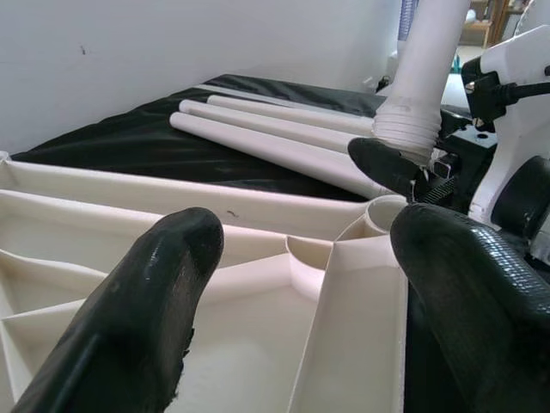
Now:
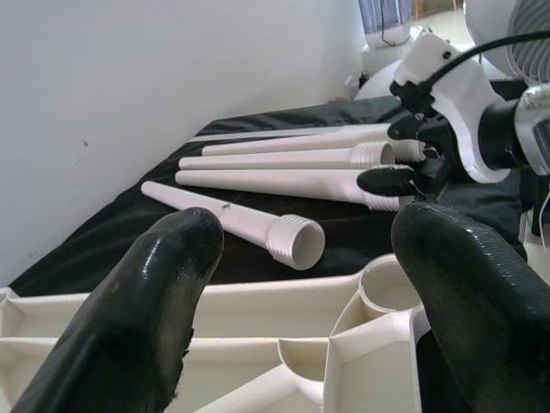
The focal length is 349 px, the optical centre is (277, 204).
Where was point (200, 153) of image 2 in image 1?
[205, 101]
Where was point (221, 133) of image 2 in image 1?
[231, 88]
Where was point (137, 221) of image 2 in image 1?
[119, 149]
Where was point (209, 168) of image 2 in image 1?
[210, 117]
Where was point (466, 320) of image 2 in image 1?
on the gripper
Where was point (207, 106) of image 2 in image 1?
[223, 57]
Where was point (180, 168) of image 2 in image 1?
[179, 109]
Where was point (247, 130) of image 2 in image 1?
[259, 92]
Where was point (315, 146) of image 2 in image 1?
[329, 126]
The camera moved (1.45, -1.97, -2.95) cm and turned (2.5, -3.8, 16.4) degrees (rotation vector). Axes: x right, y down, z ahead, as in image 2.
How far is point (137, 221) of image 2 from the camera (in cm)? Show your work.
Same point in image 1: (119, 149)
Lens distortion: small
Corrected for the turn = (119, 149) rotated by (-2.5, 3.8, -16.4) degrees = (140, 208)
Parallax in y = 208 - 221 = -13 px
Pixels from centre = 208 - 204 = 4 px
Depth = (focal length * move down - pixels from centre * move ahead) / parallax = (349 * (-1.97) - 4 * (-2.95)) / (-13) = (-687.53 - (-11.8)) / (-13) = -675.73 / (-13) = 52.0 cm
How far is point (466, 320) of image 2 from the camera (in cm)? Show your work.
Same point in image 1: it moves with the camera, so can't triangulate
Depth by eye ≈ 6.8 cm
